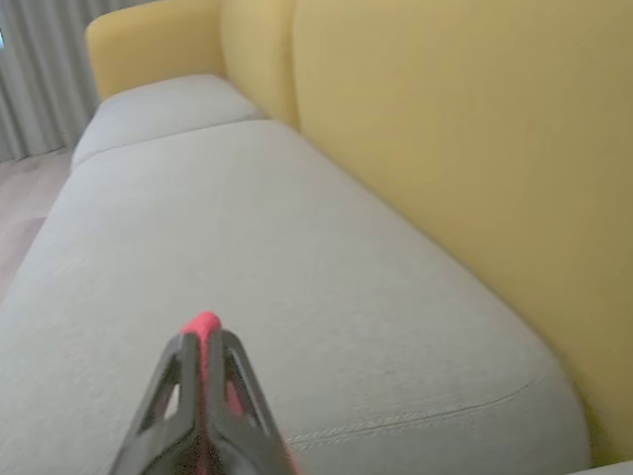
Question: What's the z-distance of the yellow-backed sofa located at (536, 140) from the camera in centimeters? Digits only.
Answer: 51.9

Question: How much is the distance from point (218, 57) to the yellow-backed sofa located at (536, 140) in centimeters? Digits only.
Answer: 208.2

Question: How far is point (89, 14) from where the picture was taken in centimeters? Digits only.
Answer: 295.8

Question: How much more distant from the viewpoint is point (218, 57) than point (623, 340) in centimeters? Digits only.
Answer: 193.1

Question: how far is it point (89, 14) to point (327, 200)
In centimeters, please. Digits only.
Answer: 280.3

